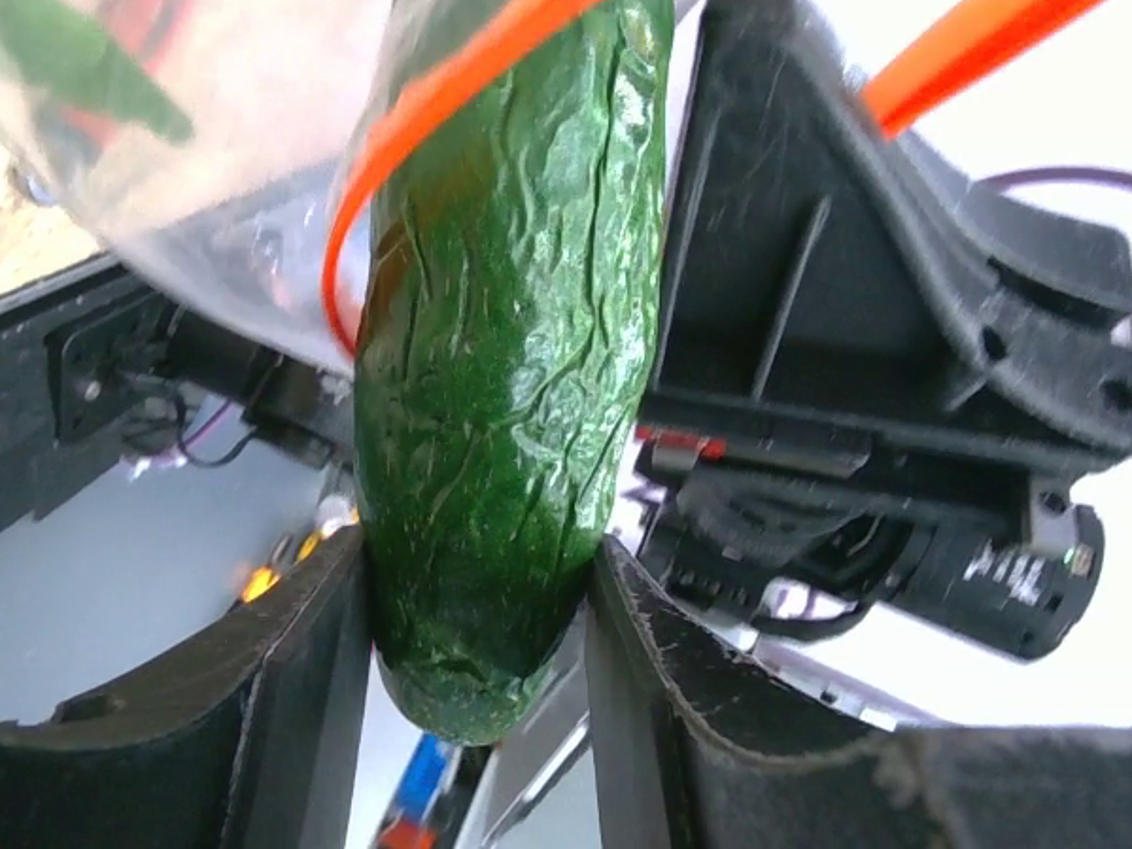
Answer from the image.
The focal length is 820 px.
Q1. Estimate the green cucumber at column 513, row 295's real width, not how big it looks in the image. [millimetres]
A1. I'd put it at 42 millimetres.

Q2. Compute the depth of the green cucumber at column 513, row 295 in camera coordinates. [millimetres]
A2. The depth is 108 millimetres.

